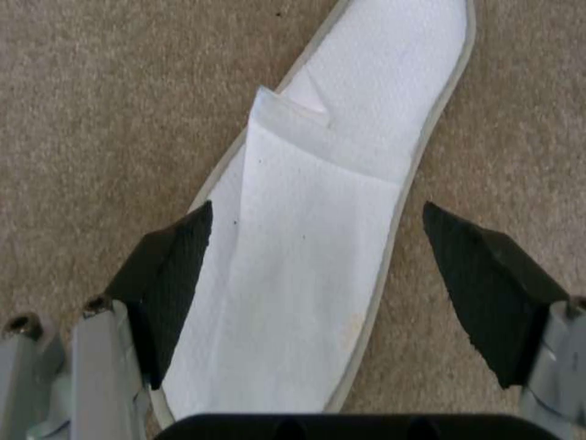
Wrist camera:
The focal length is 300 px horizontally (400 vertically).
Input: Please compute the straight-line distance between the white slipper at column 318, row 244 and point column 364, row 126.
Output: 0.061 m
Input: From where this photo was taken, how far away is the white slipper at column 318, row 244?
Output: 0.166 m
Input: If I'm looking through this camera, how far away is point column 491, row 300?
Output: 0.089 m
Input: How much distance separates the camera from point column 364, row 126?
Output: 0.178 m
Input: the depth at point column 24, row 231?
Output: 0.163 m
Input: Kindly provide the distance between point column 37, row 97 and point column 334, row 198.
Output: 0.184 m
Input: Along the viewing direction, how far away is point column 37, row 97?
Output: 0.178 m
